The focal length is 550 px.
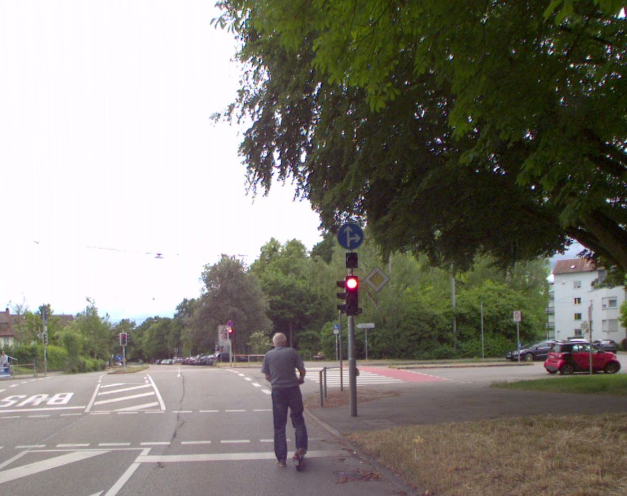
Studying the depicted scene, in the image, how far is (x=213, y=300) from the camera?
2042 inches

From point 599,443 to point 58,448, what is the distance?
25.1ft

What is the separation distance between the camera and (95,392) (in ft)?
62.7

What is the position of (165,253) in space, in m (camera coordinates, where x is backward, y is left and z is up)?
(-27.53, 7.62, -0.30)

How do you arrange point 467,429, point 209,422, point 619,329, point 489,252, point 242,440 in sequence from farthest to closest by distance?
point 619,329
point 489,252
point 209,422
point 242,440
point 467,429

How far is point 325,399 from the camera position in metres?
16.2

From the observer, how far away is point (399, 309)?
43.0 meters

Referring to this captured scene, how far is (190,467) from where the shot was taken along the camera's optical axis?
22.5 feet

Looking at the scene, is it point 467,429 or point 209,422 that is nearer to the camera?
point 467,429

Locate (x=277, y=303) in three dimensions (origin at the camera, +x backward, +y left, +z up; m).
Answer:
(-60.27, 4.26, -6.01)

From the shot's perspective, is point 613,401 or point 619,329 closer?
point 613,401

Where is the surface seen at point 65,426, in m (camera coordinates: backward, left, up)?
(-10.57, 5.27, -3.67)

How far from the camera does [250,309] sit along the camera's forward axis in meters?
51.1

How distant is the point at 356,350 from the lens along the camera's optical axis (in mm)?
44346

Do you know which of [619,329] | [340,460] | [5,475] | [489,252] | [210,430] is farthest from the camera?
[619,329]

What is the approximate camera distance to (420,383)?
72.6 feet

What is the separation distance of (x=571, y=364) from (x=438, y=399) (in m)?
13.8

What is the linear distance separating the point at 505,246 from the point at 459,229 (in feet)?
10.1

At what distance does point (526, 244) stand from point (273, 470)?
49.0 ft

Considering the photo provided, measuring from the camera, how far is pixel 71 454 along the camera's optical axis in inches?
296

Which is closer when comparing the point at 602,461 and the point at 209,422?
the point at 602,461

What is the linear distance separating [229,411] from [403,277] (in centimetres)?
3247

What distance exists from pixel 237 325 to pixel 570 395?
127ft
